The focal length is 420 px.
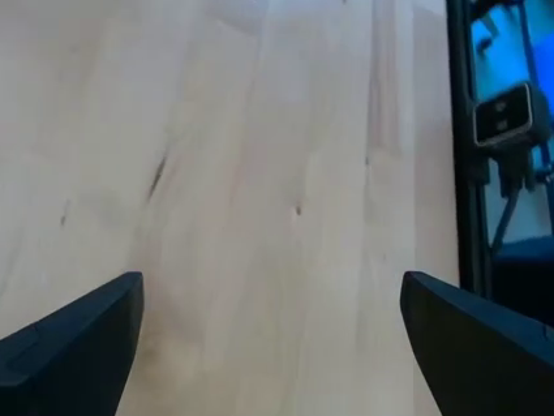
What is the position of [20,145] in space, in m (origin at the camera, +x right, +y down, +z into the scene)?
(-0.121, -0.030, 0.186)

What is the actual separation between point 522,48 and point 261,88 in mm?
2786

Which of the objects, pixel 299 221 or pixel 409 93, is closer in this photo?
pixel 299 221

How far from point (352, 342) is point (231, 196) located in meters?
0.112

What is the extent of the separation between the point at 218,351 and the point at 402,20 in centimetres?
33.0

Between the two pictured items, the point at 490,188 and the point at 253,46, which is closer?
the point at 253,46

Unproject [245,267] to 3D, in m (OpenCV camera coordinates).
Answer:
(-0.018, 0.033, 0.231)

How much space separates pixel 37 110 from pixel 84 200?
0.166 feet

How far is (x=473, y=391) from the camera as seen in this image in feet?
0.268

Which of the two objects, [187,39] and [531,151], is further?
[531,151]

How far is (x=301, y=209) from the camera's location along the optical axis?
26.4 cm

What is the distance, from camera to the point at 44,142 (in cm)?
19.3

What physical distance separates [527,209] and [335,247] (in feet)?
6.611

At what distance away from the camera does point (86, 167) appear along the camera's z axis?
200 millimetres

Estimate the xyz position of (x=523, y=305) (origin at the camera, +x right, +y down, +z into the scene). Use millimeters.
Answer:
(190, 76, 348)

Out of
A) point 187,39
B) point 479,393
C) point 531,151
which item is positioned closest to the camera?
point 479,393

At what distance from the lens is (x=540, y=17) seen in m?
2.730

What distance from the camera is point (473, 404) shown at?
0.268 ft

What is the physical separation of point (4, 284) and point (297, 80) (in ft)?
0.722

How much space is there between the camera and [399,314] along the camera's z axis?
281mm

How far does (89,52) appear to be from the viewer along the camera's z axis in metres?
0.220

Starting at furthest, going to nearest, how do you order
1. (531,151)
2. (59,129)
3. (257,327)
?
(531,151)
(257,327)
(59,129)

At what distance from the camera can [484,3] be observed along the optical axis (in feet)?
2.373
